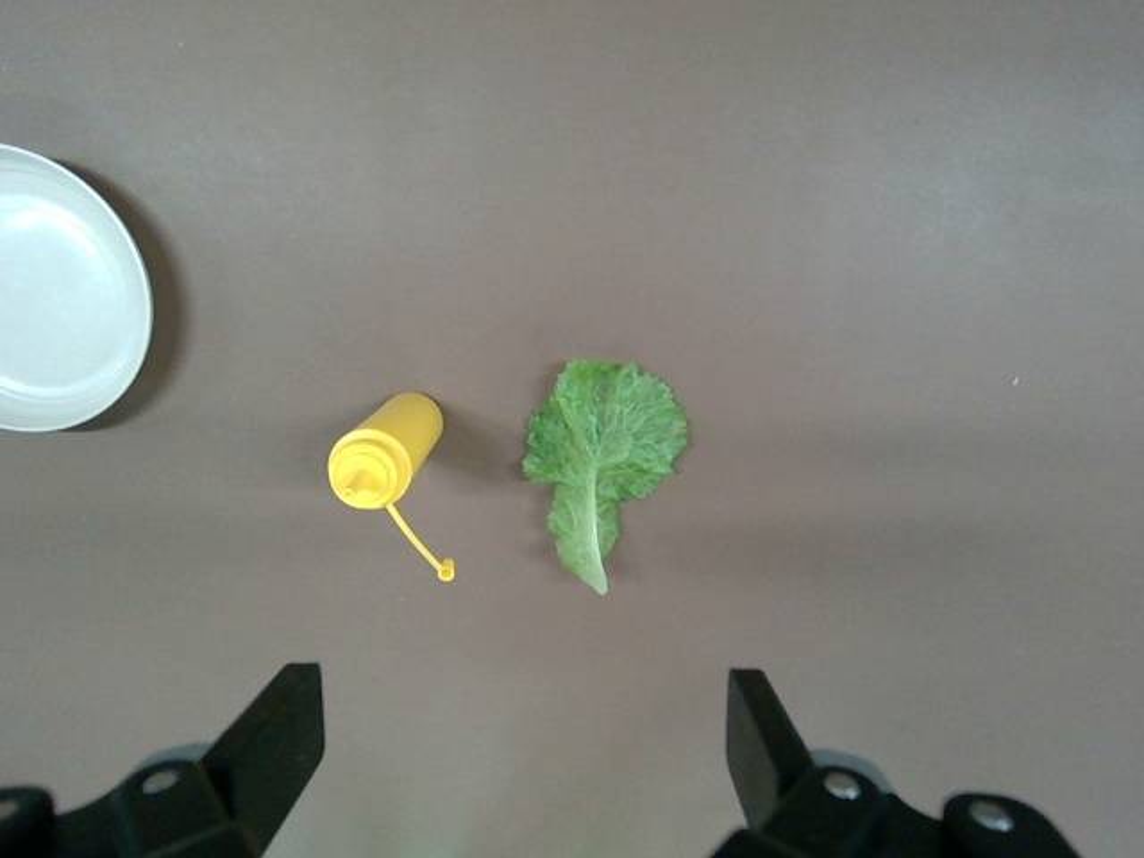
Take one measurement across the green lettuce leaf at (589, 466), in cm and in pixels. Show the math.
Physical span ≈ 14.0 cm
Edge pixels: (552, 533), (641, 372)
Span in pixels = √((641 - 552)² + (533 - 372)²) = 184 px
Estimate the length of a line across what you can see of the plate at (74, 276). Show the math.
Physical span ≈ 17.5 cm
Edge pixels: (75, 176), (75, 424)
Span in pixels = 424 - 176 = 248 px
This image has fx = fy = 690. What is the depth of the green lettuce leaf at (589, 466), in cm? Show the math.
Depth = focal length × physical span / span in pixels = 690 × 14.0 / 184 = 52.5 cm
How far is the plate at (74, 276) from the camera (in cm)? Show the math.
Depth = focal length × physical span / span in pixels = 690 × 17.5 / 248 = 48.7 cm
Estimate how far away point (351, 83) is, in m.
0.47
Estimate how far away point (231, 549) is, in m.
0.55
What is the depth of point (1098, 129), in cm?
48.5
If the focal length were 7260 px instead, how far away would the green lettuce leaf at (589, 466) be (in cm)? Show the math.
Depth = focal length × physical span / span in pixels = 7260 × 14.0 / 184 = 552.4 cm
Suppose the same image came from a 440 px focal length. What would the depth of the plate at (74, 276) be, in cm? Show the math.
Depth = focal length × physical span / span in pixels = 440 × 17.5 / 248 = 31.0 cm
